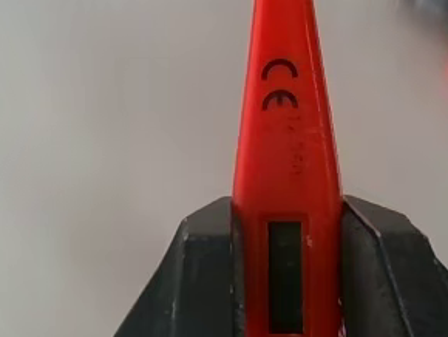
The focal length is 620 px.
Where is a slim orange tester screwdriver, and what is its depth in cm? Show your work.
Pixel: (285, 170)
Opposite edges: (234, 179), (339, 176)
Size in pixels = √((339 - 234)² + (179 - 176)²) = 105 px
Physical size ≈ 1.6 cm
Distance = focal length × physical size / size in pixels = 620 × 1.6 / 105 = 9.4 cm
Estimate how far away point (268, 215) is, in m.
0.09
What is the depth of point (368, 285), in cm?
7.9
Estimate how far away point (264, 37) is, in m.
0.09
